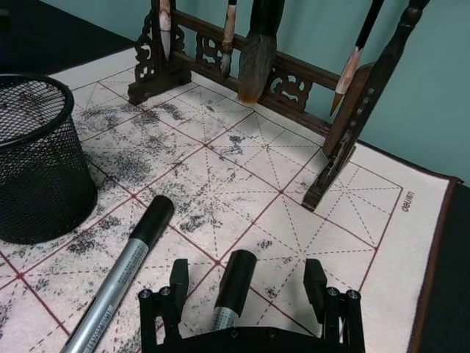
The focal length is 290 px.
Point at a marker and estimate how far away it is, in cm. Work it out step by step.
Pixel: (236, 268)
Edge pixels: (219, 287), (246, 295)
Apparent span = sqrt((246 - 219)^2 + (295 - 287)^2) = 28 px
True span ≈ 1.9 cm
Distance = focal length * true span / apparent span = 290 * 1.9 / 28 = 19.7 cm
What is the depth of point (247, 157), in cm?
31.3
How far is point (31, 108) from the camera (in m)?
0.23
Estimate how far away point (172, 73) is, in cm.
37.6
